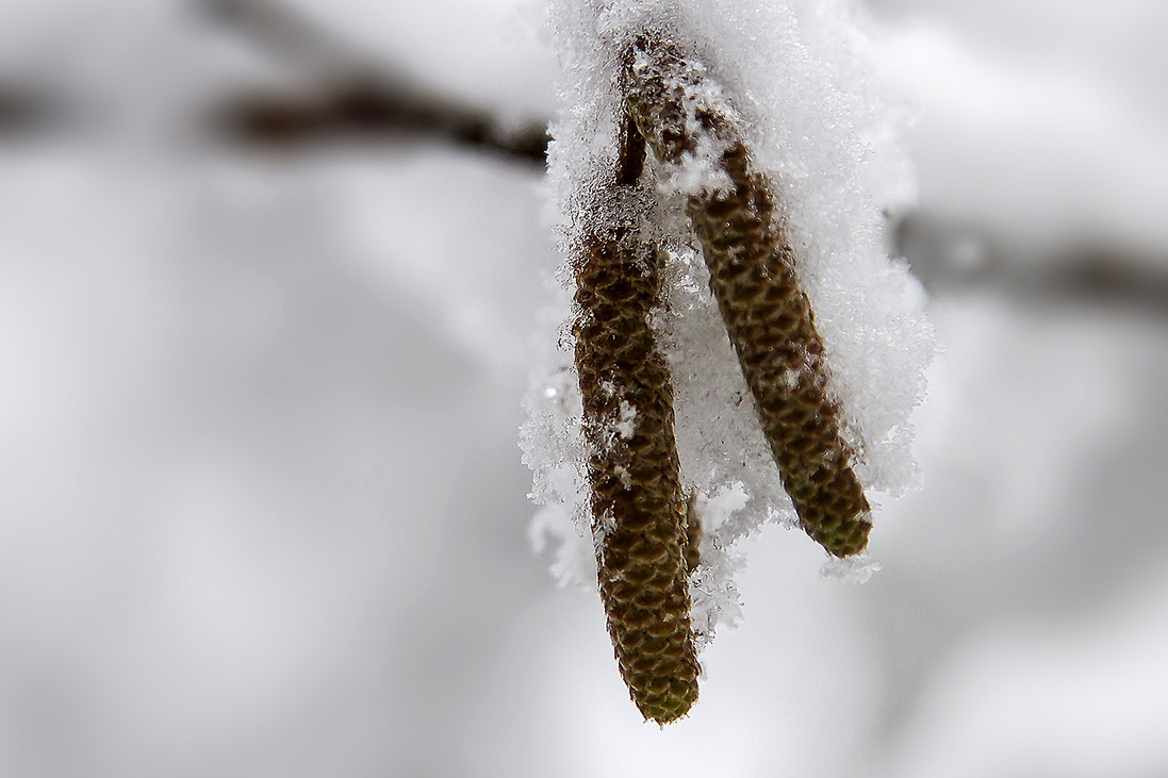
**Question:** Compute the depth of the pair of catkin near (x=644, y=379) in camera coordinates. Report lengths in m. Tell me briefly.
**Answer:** The pair of catkin near (x=644, y=379) sits about 0.060 m away.

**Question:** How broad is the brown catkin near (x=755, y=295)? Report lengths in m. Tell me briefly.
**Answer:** Maybe 0.003 m.

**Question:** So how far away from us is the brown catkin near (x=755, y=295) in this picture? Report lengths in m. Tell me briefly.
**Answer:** Roughly 0.057 m.

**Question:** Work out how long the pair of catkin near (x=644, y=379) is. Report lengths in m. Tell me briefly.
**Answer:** It measures roughly 0.028 m.

